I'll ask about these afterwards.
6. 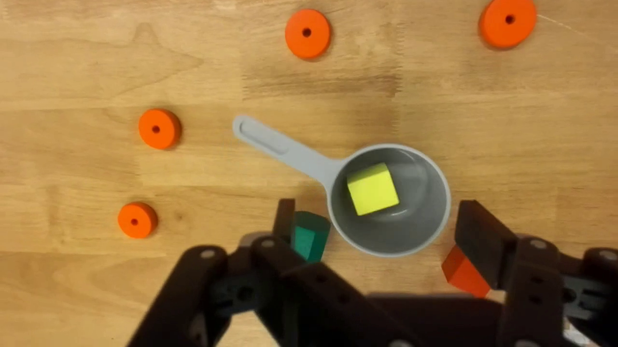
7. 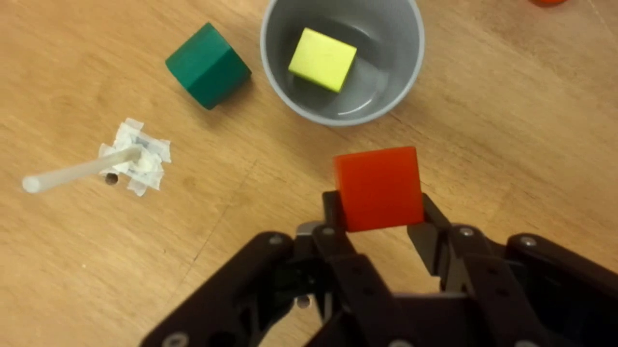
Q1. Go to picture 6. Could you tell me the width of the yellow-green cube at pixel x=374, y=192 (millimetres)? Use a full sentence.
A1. The yellow-green cube at pixel x=374, y=192 measures 35 mm across.

